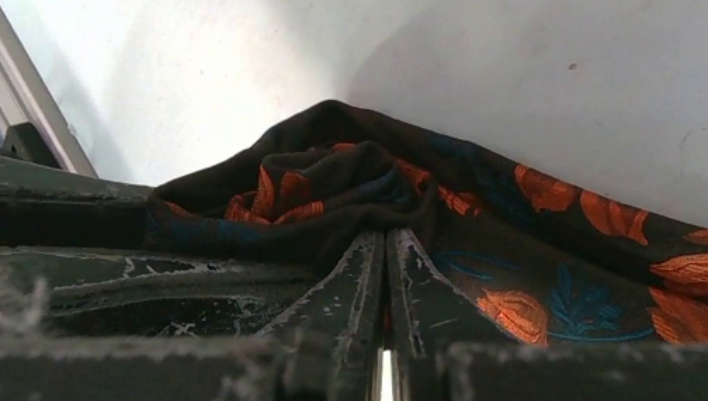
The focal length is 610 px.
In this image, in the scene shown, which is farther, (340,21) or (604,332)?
(340,21)

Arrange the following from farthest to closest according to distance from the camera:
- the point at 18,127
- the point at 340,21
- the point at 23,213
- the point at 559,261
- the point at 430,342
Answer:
1. the point at 18,127
2. the point at 340,21
3. the point at 559,261
4. the point at 23,213
5. the point at 430,342

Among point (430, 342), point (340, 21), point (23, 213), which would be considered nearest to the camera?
point (430, 342)

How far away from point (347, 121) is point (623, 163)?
7.0 centimetres

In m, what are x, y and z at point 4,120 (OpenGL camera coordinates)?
(-0.190, 0.044, -0.336)

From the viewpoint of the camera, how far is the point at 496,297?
0.134m

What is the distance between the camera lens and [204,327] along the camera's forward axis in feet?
0.362

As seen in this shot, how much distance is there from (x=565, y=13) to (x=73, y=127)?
241 mm

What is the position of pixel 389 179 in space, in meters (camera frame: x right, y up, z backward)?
(0.008, 0.005, -0.141)

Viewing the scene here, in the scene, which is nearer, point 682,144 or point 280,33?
point 682,144

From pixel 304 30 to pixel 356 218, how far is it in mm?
65

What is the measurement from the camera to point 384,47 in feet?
0.500

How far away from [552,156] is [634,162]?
0.058 ft

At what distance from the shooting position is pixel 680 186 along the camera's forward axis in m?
0.116

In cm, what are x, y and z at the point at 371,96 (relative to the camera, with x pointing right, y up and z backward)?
(0.5, 2.8, -16.1)

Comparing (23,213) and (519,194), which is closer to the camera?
(23,213)

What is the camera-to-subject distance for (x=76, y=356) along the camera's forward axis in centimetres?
3.6

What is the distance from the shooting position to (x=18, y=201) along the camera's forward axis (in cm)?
10.5

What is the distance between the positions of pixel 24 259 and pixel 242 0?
0.114m

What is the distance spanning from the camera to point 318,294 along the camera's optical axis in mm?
99

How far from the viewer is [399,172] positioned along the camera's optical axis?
144 millimetres

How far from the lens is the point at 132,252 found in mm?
110

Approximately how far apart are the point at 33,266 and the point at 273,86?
4.18 inches
